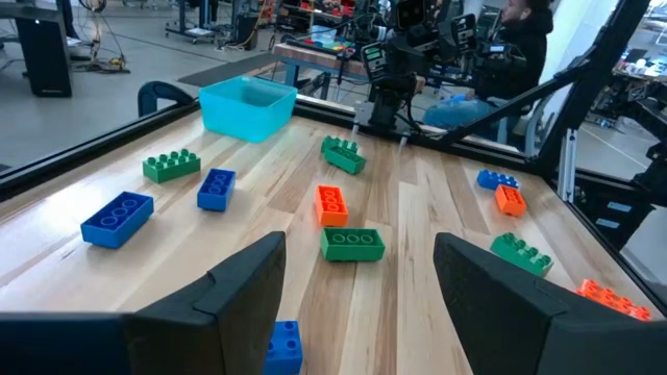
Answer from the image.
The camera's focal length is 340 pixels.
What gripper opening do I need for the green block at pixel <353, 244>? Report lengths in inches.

1.5 inches

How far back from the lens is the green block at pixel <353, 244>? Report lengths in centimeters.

35.9 centimeters

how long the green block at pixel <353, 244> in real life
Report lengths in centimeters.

6.9 centimeters

